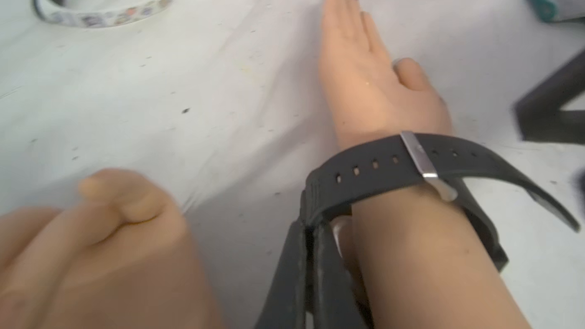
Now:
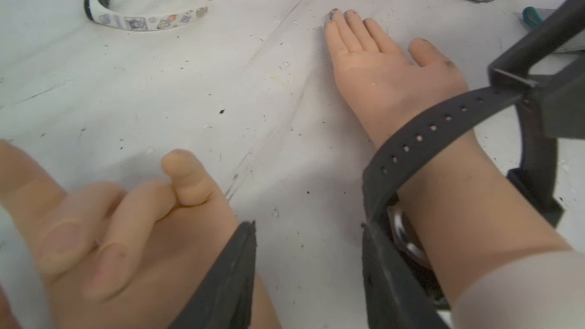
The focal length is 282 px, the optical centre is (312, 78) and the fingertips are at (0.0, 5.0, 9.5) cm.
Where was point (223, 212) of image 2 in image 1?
[174, 228]
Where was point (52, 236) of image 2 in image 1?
out of view
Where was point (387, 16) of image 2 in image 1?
out of view
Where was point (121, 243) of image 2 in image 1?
[20, 291]
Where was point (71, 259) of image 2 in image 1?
out of view
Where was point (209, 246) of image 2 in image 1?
[151, 269]
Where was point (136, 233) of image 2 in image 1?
[42, 274]
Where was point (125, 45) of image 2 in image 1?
[82, 44]
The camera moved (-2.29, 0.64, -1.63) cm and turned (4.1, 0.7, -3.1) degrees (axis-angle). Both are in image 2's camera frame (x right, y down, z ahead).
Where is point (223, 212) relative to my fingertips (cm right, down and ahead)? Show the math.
Same point in image 1: (174, 228)
Lens distortion: small
Corrected for the turn = (174, 228) rotated by (-4.1, -0.7, 3.1) degrees = (155, 248)
Shift in x = 155 - 223 = -68 px
Pixels from centre = 155 - 312 = -157 px
Depth = (focal length * move right - pixels from centre * move ahead) / shift = (282 * (-2.29) - (-157) * (-1.63)) / (-68) = (-645.78 - 255.91) / (-68) = -901.69 / (-68) = 13.3 cm
Right of the camera ≈ -4.2 cm
Down from the camera ≈ 5.9 cm
From the fingertips = (right, down, depth) - fingertips = (-4.2, 5.9, 13.3) - (0.0, 5.0, 9.5) = (-4.2, 0.9, 3.8) cm
Between the fingers? no
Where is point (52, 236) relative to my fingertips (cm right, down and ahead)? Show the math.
Same point in image 1: out of view, so can't triangulate
Estimated depth ≈ 7.8 cm
Right of the camera ≈ -7.2 cm
Down from the camera ≈ 4.1 cm
From the fingertips = (right, down, depth) - fingertips = (-7.2, 4.1, 7.8) - (0.0, 5.0, 9.5) = (-7.2, -0.9, -1.7) cm
Between the fingers? no
